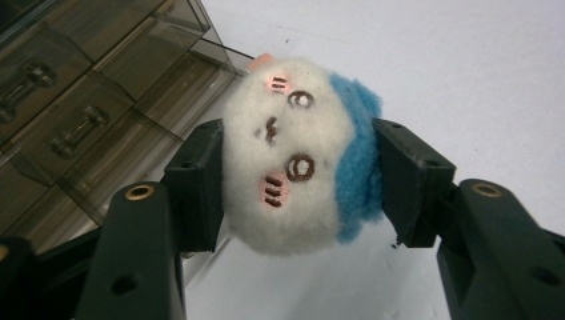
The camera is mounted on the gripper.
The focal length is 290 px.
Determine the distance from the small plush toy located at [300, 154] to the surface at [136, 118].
17.3 cm

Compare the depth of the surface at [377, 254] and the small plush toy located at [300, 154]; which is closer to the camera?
the small plush toy located at [300, 154]

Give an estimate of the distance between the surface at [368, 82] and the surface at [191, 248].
17.0 cm

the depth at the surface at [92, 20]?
15.7 cm

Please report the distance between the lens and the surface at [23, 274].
5.6 cm

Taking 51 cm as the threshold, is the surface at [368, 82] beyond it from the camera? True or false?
false

